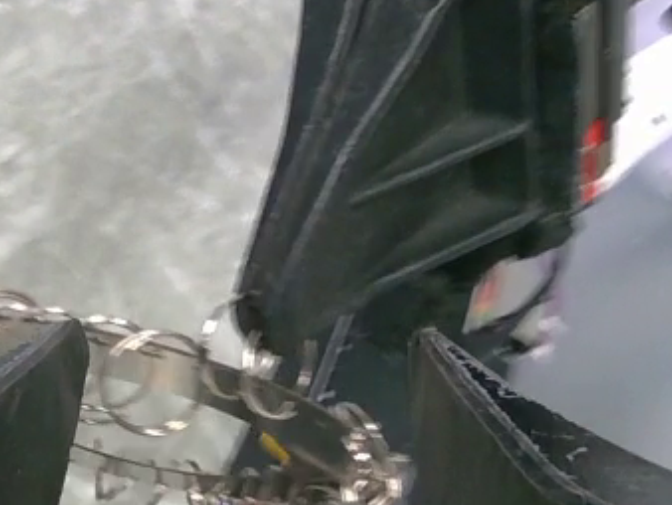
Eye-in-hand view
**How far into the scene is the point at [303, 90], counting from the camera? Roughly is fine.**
17 centimetres

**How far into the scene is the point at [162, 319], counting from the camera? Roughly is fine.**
46 centimetres

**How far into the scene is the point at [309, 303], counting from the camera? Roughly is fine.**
16 centimetres

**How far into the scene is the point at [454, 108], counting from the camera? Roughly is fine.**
19 centimetres

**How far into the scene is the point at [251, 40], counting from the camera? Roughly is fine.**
62 centimetres

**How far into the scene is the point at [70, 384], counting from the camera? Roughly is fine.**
14 centimetres

